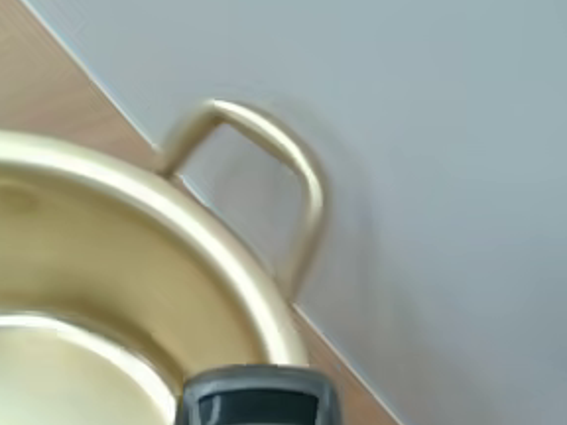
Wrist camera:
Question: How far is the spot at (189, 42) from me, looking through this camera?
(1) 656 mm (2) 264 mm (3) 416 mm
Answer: 2

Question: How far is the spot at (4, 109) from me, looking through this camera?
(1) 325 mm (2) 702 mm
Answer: 1

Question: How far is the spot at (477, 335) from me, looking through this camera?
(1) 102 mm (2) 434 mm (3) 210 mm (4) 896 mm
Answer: 3

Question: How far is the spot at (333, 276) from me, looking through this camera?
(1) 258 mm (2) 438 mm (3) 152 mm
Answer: 1

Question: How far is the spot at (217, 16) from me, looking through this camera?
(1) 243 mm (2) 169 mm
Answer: 1

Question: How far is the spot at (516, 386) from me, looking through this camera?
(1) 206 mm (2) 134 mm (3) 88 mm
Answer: 1

